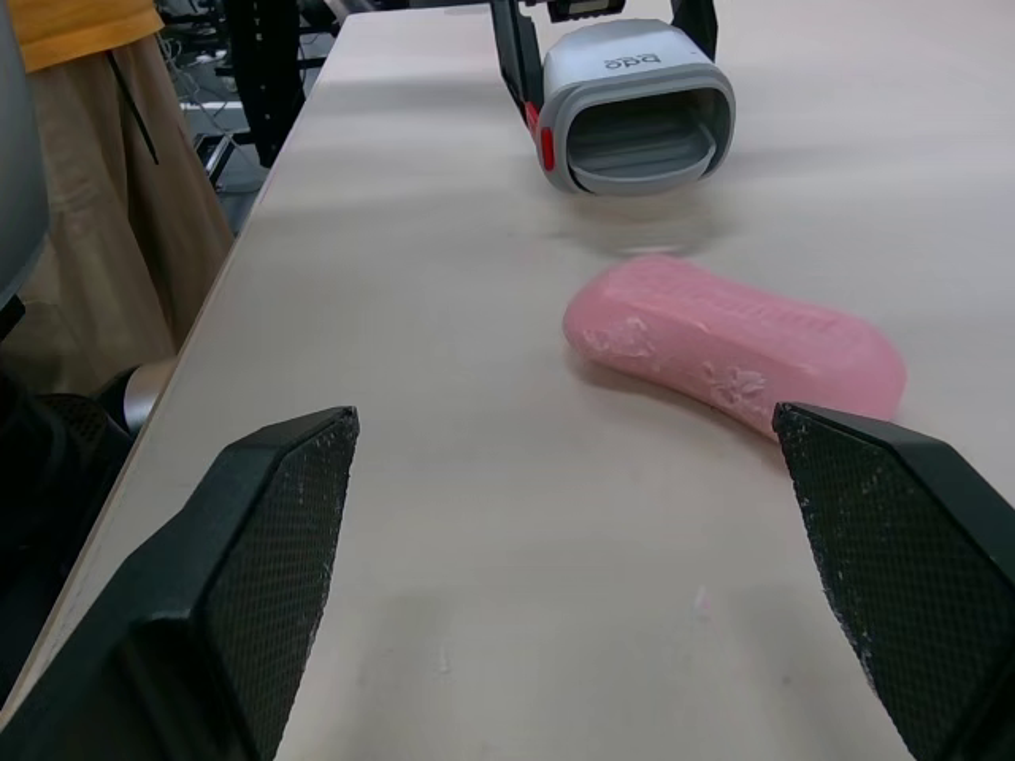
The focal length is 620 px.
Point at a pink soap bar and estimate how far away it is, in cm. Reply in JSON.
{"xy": [738, 347], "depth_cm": 15.7}
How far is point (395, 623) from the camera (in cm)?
11.3
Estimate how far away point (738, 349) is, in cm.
15.7
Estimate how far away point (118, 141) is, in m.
0.620
